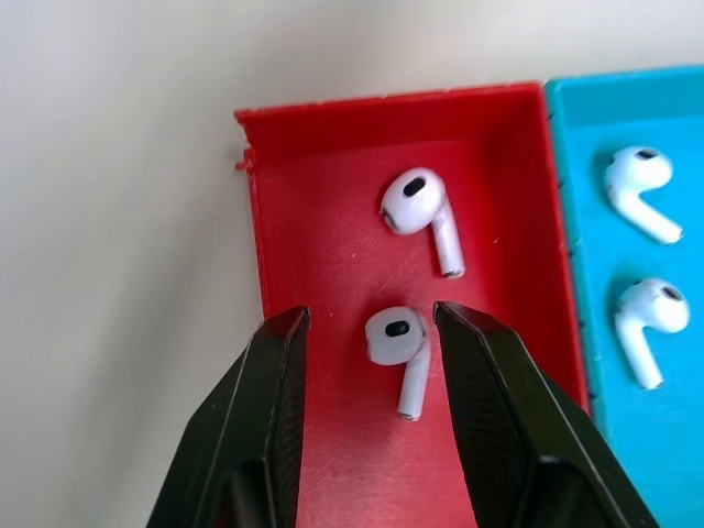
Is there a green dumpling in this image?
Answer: no
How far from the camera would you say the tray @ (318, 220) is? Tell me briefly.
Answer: 5.7 in or so.
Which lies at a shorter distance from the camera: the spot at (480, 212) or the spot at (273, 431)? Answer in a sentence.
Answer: The spot at (273, 431) sits closer.
